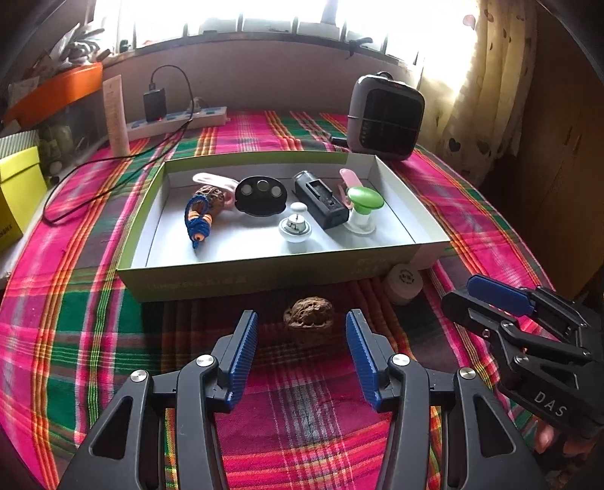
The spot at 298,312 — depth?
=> 0.120 metres
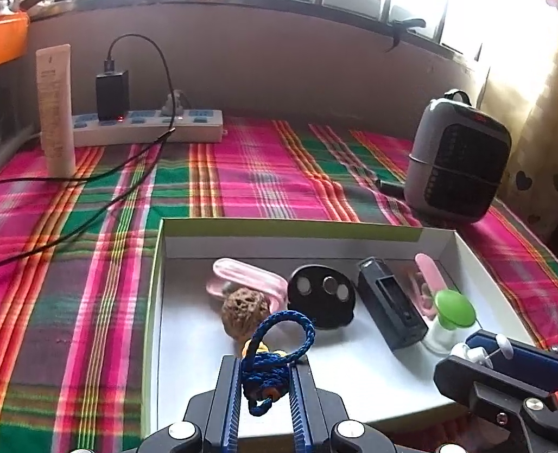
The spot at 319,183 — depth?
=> 0.360 metres
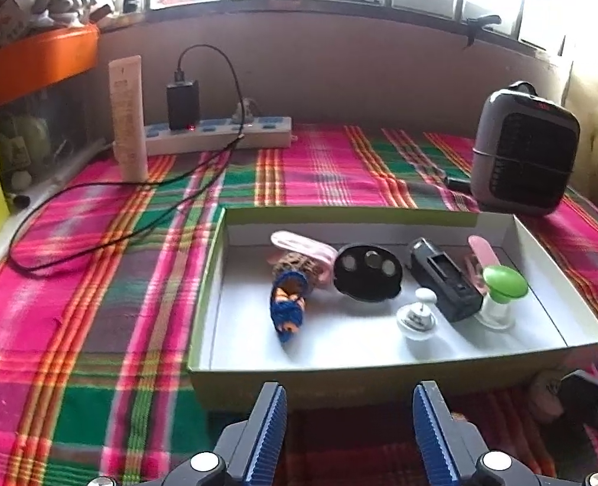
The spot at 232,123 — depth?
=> 0.499 metres
